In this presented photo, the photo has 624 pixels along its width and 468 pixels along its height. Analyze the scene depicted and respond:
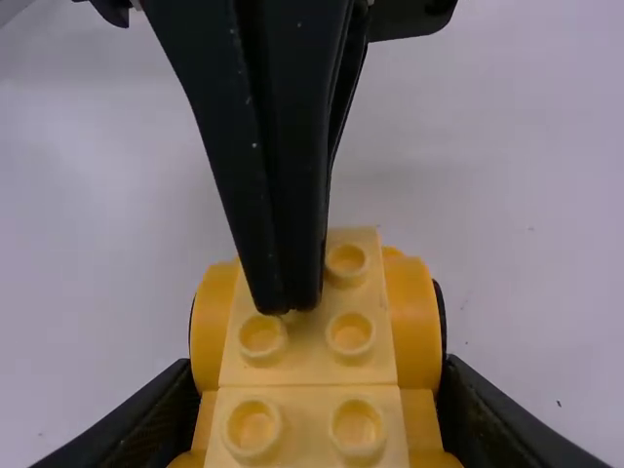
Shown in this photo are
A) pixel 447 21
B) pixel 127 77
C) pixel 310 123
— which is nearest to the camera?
pixel 310 123

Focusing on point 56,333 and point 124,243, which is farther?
point 124,243

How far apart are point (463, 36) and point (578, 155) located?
0.432 ft

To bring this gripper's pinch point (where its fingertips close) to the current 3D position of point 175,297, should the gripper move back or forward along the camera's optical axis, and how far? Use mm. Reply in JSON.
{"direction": "forward", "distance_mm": 37}

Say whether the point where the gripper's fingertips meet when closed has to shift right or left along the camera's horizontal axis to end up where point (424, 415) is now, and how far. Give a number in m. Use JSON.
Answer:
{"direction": "right", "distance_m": 0.021}

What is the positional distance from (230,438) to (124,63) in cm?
27.9

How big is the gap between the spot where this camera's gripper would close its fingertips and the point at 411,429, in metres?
0.028

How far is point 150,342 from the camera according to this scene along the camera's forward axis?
0.121m

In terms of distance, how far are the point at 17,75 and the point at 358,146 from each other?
0.251 m

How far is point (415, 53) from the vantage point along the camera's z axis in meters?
0.240

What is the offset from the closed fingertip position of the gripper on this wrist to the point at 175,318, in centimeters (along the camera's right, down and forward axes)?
(-4.6, -0.8, 3.2)

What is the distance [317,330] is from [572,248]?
10.8cm

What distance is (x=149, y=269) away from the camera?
14.1 cm

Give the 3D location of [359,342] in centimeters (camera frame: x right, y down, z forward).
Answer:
(0.9, 2.0, 7.3)

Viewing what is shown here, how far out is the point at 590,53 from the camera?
22.4cm

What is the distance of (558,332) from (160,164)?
0.572 feet

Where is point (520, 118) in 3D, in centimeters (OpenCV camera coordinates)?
(10.1, -5.9, 18.6)

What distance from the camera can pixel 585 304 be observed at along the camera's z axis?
0.118m

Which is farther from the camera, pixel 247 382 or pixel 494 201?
pixel 494 201

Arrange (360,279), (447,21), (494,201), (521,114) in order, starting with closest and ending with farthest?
(360,279), (447,21), (494,201), (521,114)

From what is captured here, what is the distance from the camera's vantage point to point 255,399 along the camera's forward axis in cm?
6.5

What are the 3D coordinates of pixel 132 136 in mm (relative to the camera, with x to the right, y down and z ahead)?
(-96, -54, 202)

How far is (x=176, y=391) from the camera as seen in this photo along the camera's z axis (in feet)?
0.266

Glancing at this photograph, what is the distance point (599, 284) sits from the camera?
0.123 metres

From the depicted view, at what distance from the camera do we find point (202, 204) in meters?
0.162

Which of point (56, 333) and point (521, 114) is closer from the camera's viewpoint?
point (56, 333)

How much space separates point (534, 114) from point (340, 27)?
172mm
